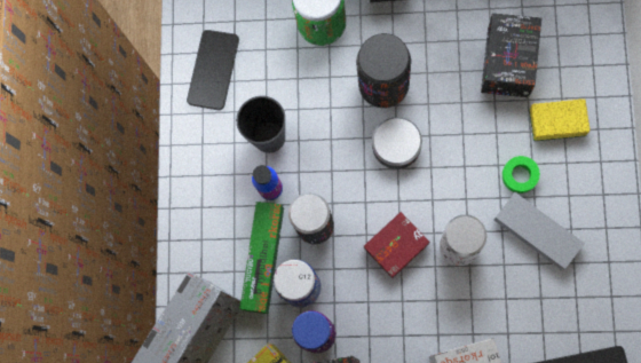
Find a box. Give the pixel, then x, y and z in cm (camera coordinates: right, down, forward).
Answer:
(262, 258), at (-9.6, 12.7, 141.8)

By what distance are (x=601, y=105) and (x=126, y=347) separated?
46.48 inches

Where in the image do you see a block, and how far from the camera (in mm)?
[538,231], 1405 mm

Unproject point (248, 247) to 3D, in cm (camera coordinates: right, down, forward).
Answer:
(-11.9, 11.1, 142.4)

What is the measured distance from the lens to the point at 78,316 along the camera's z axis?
167.8 centimetres

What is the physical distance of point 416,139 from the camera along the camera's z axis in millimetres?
1448

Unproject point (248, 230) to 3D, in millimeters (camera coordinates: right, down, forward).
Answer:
(-123, 85, 1471)

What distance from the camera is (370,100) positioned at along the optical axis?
4.834ft

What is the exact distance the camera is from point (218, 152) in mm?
1506

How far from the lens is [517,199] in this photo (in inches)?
55.89

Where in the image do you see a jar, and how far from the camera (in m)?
(319,8), 1.423 m

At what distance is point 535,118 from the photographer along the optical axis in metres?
1.446

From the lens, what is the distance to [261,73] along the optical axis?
1.532 m

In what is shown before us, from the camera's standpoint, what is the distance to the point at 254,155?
59.04 inches

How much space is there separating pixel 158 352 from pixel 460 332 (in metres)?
0.497
